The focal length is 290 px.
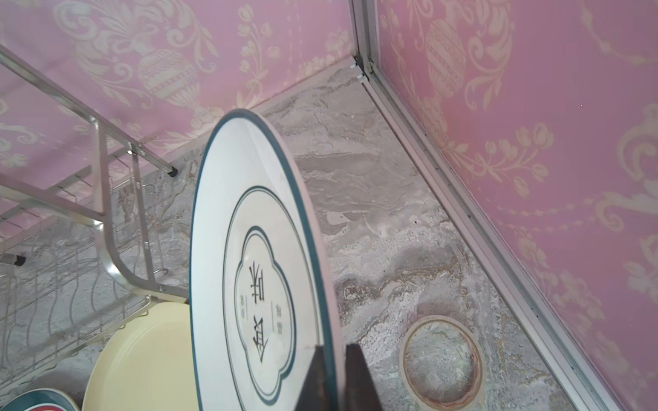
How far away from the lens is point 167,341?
1.361 ft

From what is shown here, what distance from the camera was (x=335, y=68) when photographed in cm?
53.7

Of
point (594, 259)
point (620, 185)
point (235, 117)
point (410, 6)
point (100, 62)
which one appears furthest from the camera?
point (100, 62)

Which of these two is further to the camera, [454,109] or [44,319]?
[44,319]

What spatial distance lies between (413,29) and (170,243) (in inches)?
18.89

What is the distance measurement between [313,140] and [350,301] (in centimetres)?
25.2

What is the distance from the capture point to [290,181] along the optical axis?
88 millimetres

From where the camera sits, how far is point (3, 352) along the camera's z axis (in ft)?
1.552

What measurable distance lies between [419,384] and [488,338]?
92 mm

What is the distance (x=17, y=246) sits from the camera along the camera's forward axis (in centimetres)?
55.2

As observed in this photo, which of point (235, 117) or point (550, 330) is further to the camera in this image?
point (550, 330)

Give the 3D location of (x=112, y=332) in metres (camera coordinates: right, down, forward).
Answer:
(-0.324, 0.178, 0.443)

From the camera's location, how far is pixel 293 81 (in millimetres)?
552

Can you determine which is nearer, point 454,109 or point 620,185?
point 620,185

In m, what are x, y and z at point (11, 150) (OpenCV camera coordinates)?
(-0.487, -0.080, 0.451)

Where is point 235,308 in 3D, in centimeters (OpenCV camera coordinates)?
(-5.7, 5.9, 17.8)

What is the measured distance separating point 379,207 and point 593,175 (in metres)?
0.238

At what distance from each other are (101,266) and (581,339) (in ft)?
2.286

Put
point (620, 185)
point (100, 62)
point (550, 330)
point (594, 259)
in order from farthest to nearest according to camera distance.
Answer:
point (100, 62) > point (550, 330) > point (594, 259) > point (620, 185)

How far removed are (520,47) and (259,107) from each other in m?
0.423

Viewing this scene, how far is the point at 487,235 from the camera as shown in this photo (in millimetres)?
379

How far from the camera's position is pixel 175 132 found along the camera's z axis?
54.0 centimetres

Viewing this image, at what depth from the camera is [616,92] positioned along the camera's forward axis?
18.4 centimetres
